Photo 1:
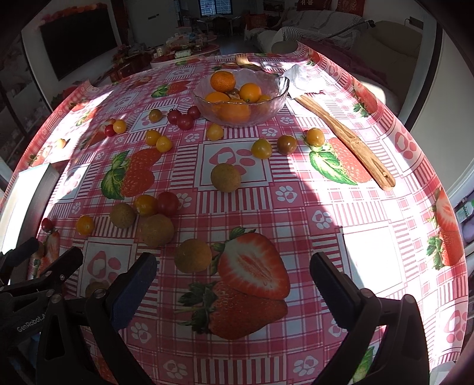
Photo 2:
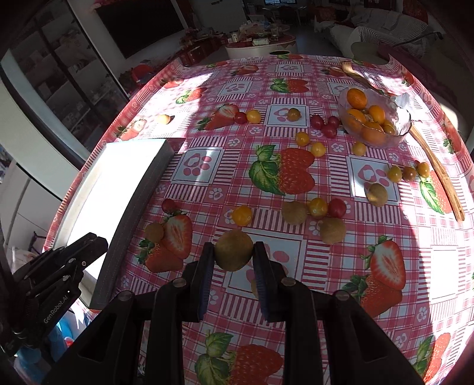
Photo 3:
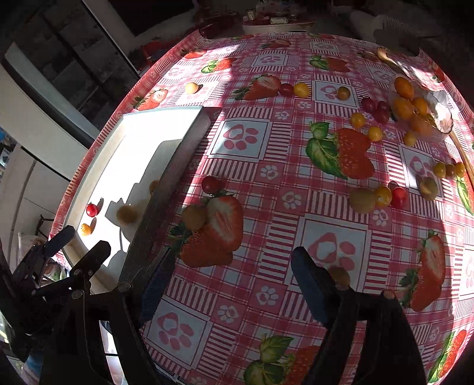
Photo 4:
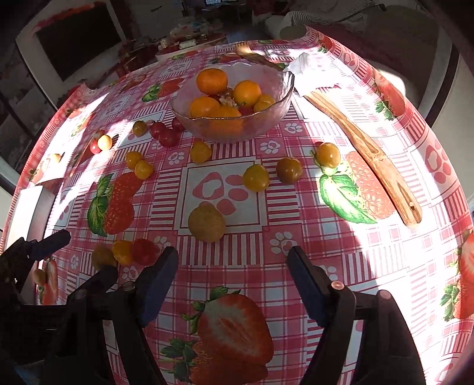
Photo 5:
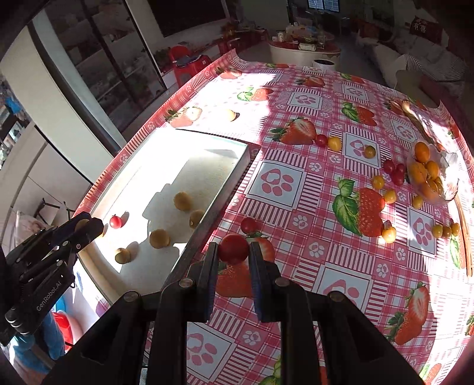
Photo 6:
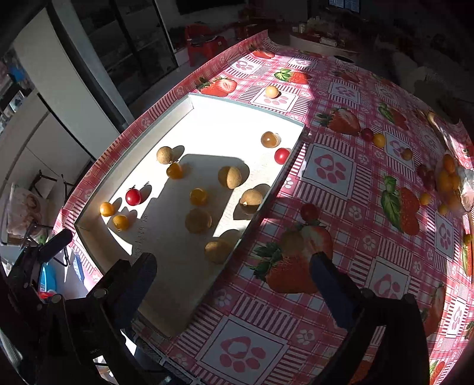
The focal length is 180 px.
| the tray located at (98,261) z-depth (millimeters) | 169 |
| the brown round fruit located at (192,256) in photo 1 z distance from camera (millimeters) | 124 |
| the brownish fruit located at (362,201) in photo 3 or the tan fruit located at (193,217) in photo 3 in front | brownish fruit |
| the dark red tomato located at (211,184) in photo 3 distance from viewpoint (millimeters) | 190 |
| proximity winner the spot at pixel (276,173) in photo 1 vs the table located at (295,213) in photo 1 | table located at (295,213) in photo 1 |
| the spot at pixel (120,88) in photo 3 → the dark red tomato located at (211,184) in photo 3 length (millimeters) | 2064 |
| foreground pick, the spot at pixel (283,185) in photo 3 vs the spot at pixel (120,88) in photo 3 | spot at pixel (283,185) in photo 3 |
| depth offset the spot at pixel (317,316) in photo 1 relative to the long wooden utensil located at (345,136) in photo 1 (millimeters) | -87 |
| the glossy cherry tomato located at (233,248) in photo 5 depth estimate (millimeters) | 117 |
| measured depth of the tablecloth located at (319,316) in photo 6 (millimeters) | 143 |
